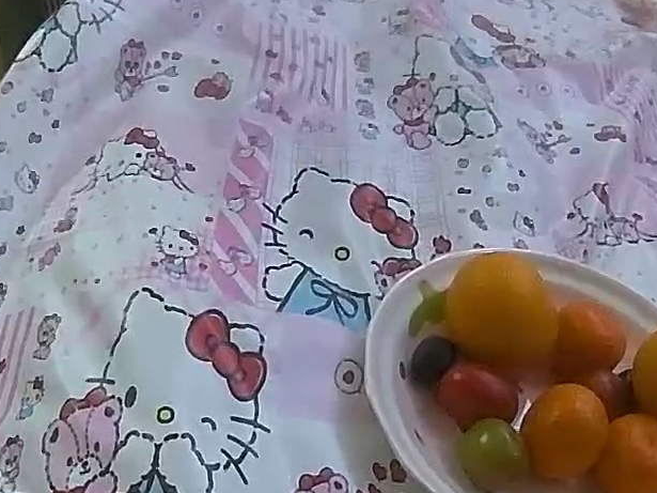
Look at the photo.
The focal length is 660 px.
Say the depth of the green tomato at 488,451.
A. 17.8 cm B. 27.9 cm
B
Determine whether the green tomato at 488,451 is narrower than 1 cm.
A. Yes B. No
B
